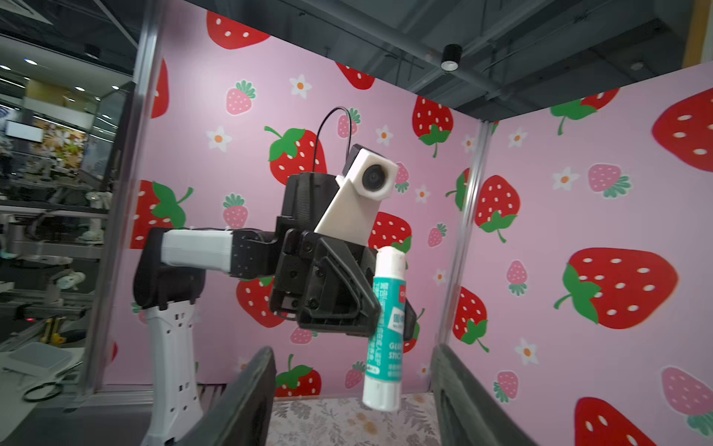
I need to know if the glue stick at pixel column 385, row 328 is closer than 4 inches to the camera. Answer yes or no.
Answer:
No
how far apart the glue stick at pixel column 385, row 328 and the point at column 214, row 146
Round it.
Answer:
About 25 inches
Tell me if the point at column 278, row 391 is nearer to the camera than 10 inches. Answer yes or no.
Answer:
No
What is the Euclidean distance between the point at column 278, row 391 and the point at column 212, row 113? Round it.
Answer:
About 29 inches
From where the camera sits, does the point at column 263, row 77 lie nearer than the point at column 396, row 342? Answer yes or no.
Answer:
No
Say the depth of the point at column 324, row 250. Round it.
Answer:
About 8 inches
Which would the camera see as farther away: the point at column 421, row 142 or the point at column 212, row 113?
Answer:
The point at column 421, row 142
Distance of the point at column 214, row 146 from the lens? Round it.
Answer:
About 25 inches
